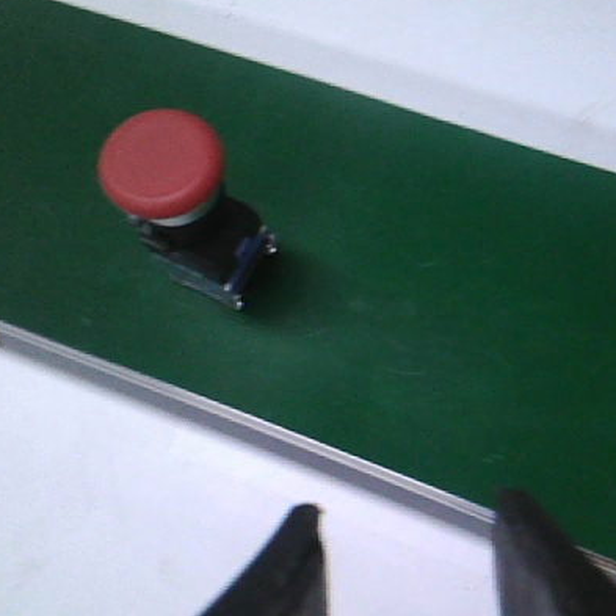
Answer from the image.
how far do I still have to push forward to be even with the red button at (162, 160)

About 13.4 centimetres

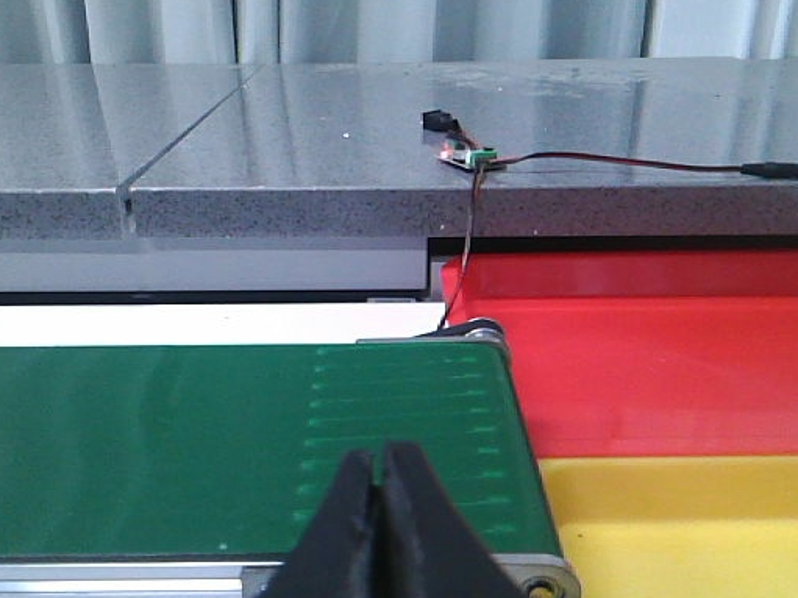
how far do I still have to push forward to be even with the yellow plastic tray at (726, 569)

About 18.4 centimetres

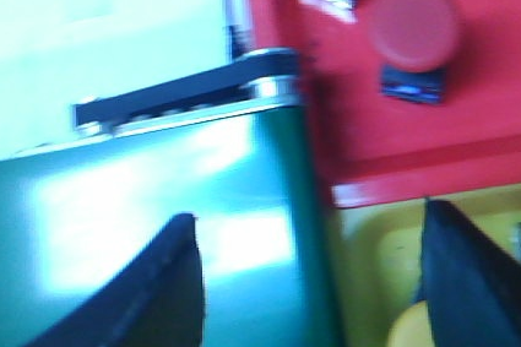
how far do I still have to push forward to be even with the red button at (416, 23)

About 13.6 centimetres

